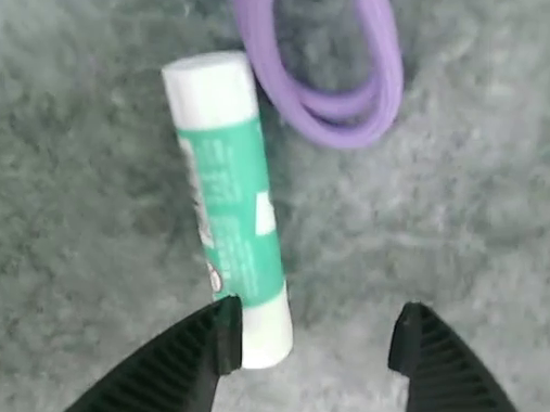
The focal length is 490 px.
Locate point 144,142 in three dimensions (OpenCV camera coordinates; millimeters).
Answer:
(-32, -16, 122)

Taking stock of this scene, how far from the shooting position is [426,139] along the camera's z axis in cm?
11.9

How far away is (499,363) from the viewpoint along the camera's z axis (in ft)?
0.510

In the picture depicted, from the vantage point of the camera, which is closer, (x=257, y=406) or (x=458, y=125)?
(x=458, y=125)

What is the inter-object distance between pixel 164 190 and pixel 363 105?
0.182 feet

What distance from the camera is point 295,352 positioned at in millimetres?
157

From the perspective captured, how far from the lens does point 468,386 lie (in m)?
0.089

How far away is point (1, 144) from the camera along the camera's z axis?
0.405 ft

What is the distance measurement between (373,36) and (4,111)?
0.088 meters

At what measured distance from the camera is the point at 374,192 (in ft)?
0.416

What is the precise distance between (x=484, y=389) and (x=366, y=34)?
0.246ft

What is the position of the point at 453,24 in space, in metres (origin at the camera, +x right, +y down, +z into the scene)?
(0.038, -0.039, 0.106)

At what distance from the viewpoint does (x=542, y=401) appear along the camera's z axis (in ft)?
0.536

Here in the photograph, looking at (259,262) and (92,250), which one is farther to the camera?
(92,250)

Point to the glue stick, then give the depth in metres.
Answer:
(226, 211), 0.104 metres

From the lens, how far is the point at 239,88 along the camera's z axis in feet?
0.332

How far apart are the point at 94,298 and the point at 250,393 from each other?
6.1 centimetres

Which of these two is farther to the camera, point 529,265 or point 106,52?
point 529,265
